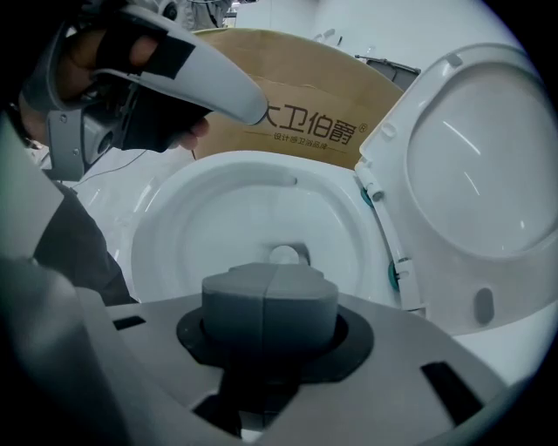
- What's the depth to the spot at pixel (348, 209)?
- 25.6 cm
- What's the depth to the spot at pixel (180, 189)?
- 17.9 cm
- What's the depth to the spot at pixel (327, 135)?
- 38.2 cm
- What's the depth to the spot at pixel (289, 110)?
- 31.7 cm
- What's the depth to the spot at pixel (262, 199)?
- 29.9 cm
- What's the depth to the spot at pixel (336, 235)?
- 29.1 cm
